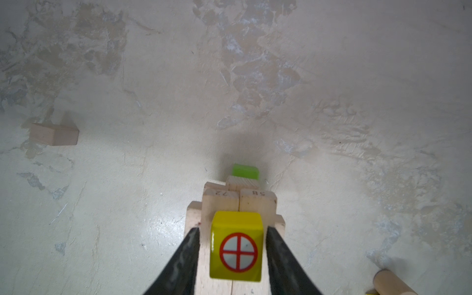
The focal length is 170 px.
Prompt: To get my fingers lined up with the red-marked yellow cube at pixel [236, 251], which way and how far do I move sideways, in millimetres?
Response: right by 3

